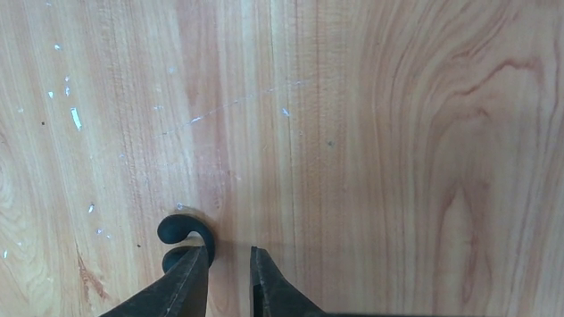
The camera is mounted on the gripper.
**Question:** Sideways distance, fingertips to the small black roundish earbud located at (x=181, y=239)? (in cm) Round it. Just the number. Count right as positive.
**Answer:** -2

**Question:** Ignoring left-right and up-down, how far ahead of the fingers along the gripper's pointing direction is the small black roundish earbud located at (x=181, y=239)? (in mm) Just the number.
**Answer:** 12

